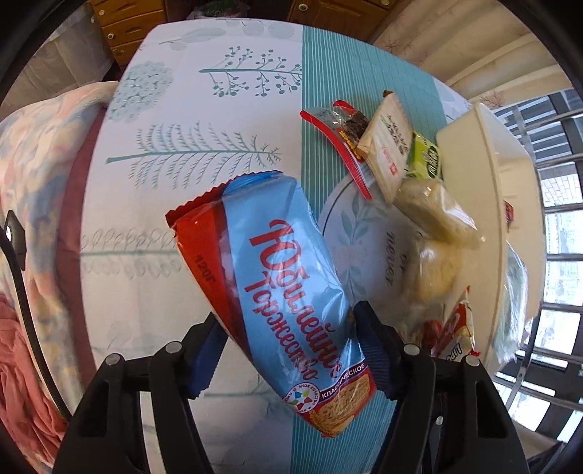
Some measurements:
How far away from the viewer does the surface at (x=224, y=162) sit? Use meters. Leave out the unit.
0.159
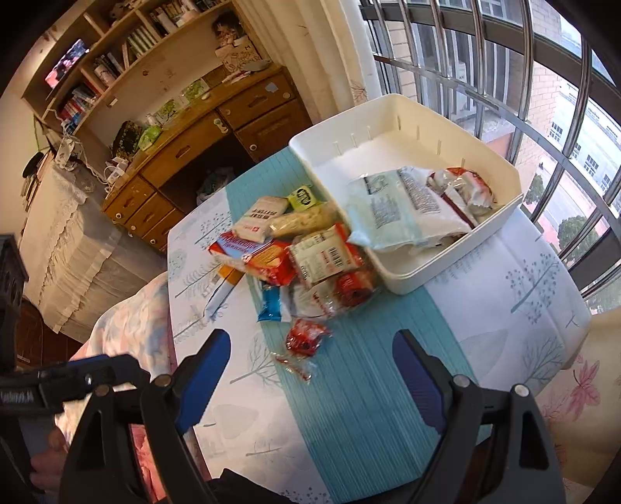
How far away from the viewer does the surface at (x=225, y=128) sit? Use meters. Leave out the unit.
0.897
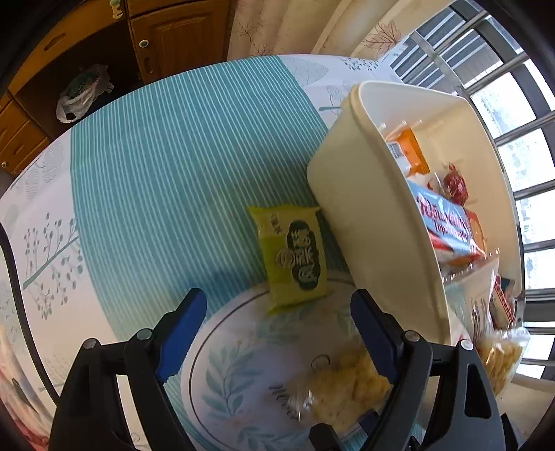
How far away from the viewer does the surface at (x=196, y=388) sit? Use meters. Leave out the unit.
0.120
